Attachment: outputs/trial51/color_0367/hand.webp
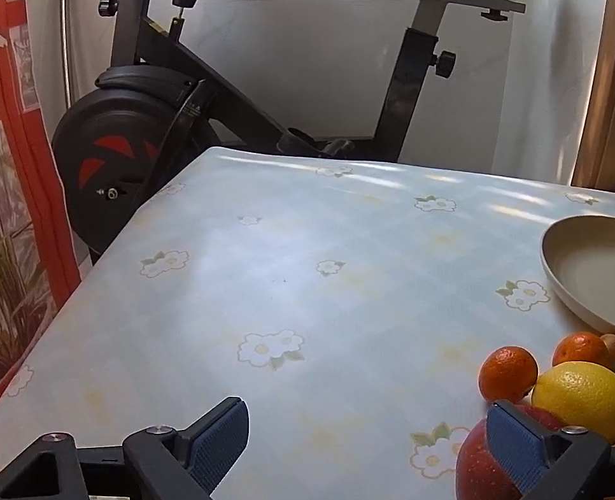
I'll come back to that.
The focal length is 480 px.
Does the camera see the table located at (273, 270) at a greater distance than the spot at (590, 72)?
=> no
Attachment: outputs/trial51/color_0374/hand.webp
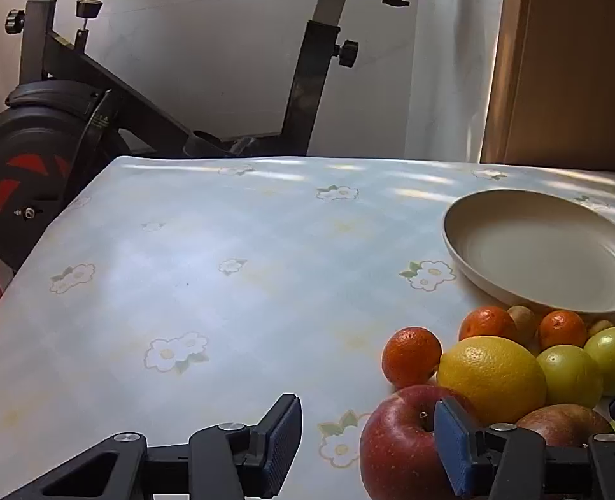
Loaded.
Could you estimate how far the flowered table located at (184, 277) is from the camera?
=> 38.8 cm
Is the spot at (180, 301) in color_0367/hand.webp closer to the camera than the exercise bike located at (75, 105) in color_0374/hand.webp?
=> yes
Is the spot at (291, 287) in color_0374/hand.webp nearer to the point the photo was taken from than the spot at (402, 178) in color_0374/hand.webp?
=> yes
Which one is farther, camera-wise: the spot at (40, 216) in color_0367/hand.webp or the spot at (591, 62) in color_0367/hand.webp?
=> the spot at (40, 216) in color_0367/hand.webp
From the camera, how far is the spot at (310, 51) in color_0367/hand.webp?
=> 113.7 cm
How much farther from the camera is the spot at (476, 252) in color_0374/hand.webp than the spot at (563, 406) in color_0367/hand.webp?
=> 19.3 cm
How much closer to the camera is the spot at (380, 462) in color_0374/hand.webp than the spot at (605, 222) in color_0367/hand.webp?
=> 23.5 cm
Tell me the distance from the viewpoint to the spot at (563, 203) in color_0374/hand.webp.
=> 44.4 cm
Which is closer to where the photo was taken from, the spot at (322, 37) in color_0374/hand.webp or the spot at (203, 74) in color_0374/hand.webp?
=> the spot at (322, 37) in color_0374/hand.webp
